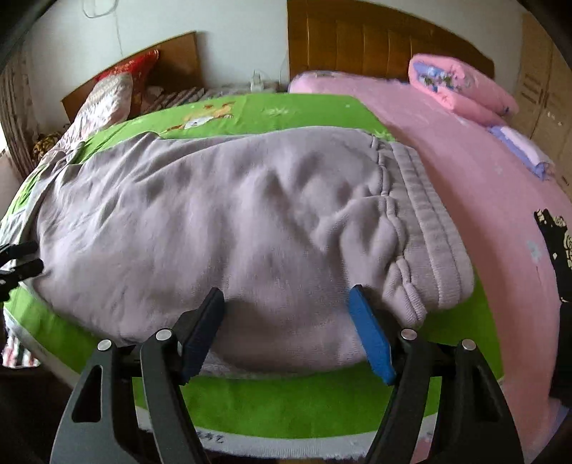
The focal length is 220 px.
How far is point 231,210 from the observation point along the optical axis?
0.156m

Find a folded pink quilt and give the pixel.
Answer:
(461, 86)

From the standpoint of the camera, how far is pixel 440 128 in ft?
1.893

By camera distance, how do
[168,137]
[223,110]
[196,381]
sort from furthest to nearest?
1. [223,110]
2. [168,137]
3. [196,381]

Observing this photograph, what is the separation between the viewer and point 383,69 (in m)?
1.045

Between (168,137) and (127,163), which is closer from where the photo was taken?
(127,163)

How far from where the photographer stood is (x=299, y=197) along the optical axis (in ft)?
0.513

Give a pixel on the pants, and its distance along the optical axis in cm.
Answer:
[229,228], 14.6 cm

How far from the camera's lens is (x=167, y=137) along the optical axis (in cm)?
31.8

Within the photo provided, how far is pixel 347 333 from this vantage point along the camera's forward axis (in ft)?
0.348

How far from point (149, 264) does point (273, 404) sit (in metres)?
0.123

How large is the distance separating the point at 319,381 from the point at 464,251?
0.128 meters

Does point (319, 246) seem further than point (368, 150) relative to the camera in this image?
No

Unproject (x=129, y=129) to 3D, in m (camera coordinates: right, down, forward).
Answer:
(-0.380, -0.259, 0.387)

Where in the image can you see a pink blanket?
[483,200]

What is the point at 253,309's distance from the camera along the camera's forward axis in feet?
0.374

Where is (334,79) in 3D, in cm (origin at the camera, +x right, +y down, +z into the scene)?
(24.8, -82.8, 93.0)

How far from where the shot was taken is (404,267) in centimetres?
11.5

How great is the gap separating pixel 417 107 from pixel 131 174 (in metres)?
1.022

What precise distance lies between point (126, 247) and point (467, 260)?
9.89 inches
